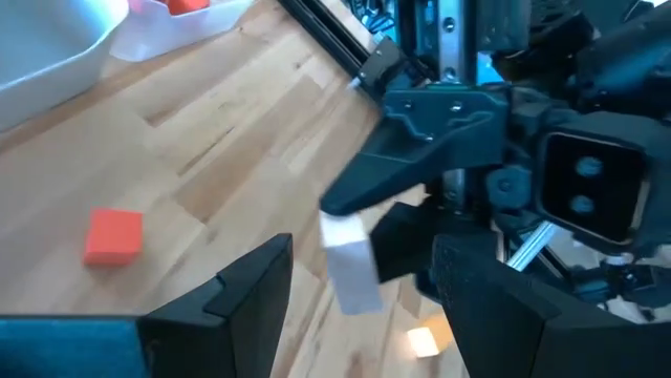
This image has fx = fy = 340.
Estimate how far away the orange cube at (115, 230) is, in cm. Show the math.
Actual size ≈ 3.9 cm
Edge pixels: (111, 265), (118, 210)
Size in the image = sqrt((118 - 111)^2 + (265 - 210)^2) = 55 px
Depth = focal length * actual size / size in the image = 340 * 3.9 / 55 = 24.1 cm
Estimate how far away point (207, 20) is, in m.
0.367
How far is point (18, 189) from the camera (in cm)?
22.9
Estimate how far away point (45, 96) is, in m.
0.241
